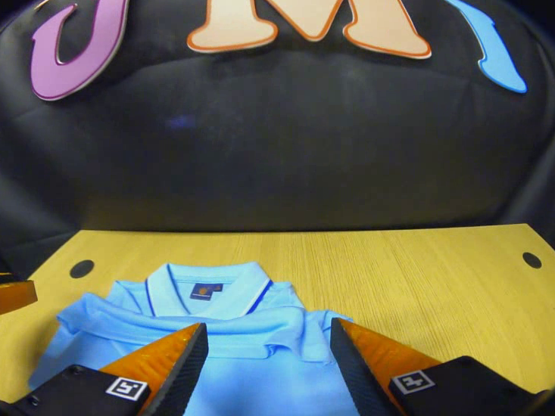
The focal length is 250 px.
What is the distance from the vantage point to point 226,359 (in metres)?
0.195

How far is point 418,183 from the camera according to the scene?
0.363 m

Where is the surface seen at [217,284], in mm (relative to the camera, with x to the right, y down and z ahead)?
(-81, 116, 307)

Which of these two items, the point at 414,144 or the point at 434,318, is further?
the point at 414,144

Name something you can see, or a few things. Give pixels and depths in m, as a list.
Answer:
- collar [208, 285]: 0.305 m
- tabletop [82, 268]: 0.304 m
- light blue polo shirt [268, 398]: 0.151 m
- wooden table [427, 285]: 0.267 m

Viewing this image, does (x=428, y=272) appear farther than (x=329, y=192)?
No

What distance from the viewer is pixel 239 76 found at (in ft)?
0.915

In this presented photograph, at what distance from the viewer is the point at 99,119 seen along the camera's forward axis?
0.930ft

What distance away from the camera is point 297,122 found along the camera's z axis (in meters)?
0.317

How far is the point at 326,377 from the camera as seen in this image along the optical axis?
0.171 m

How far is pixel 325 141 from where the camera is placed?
33.1cm

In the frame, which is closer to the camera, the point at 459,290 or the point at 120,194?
the point at 459,290

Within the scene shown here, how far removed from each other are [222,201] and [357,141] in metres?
0.232

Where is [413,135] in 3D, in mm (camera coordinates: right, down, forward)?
(211, -131, 322)

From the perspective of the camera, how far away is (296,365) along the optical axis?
0.187 meters

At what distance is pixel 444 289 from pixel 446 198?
0.209m

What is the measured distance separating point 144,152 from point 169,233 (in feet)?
0.581

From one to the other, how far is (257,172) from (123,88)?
0.848 ft
